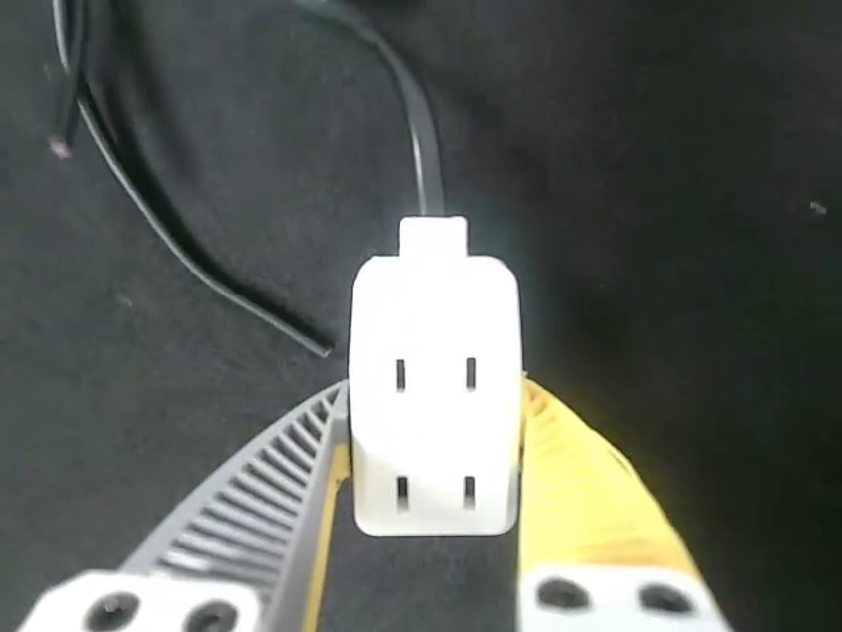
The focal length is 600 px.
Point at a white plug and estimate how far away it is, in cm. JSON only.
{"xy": [434, 358], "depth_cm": 10.9}
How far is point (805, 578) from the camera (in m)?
0.138
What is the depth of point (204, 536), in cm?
8.4
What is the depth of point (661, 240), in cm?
13.7
